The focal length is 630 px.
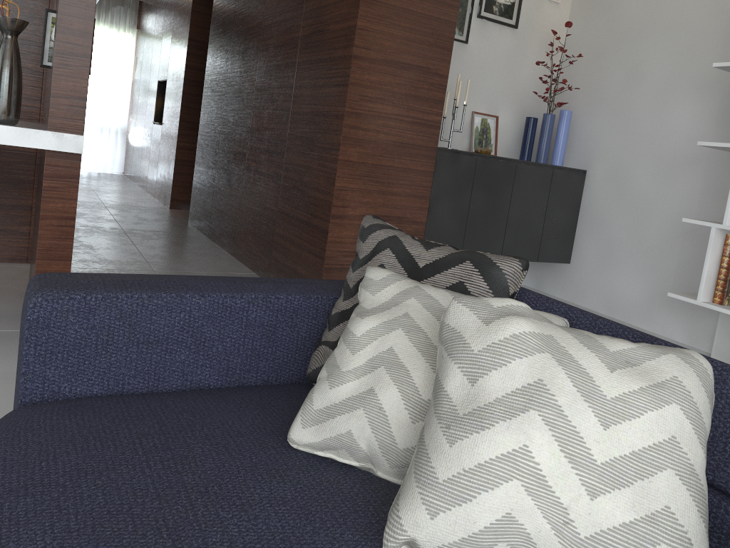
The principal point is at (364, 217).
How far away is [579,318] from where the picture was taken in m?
1.15

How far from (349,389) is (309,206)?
223cm

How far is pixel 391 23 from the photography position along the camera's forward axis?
9.86 feet

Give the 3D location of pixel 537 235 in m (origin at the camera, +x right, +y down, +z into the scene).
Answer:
(1.02, 0.10, 3.72)

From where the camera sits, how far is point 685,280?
3.24m

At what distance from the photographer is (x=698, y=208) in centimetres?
321

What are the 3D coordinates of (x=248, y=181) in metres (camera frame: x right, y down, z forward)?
(-0.77, -0.24, 4.14)

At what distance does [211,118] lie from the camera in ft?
16.7

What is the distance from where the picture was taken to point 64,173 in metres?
2.10

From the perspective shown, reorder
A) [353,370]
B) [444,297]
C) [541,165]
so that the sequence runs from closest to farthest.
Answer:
[353,370]
[444,297]
[541,165]

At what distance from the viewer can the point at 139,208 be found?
5953 millimetres

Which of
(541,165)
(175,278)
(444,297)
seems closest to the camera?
(444,297)

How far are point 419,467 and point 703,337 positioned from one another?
2.81 m

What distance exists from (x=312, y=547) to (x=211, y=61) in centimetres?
487

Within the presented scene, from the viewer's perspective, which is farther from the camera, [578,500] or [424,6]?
[424,6]

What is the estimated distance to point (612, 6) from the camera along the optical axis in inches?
149

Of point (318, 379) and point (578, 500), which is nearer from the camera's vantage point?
point (578, 500)

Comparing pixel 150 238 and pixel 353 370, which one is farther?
pixel 150 238

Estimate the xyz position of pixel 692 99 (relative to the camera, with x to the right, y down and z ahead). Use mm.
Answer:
(1708, -616, 3283)

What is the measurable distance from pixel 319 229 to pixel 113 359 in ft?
6.25

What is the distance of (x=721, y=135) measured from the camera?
3135 millimetres

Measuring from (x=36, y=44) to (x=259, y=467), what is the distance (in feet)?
9.69

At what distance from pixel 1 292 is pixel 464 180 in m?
2.29
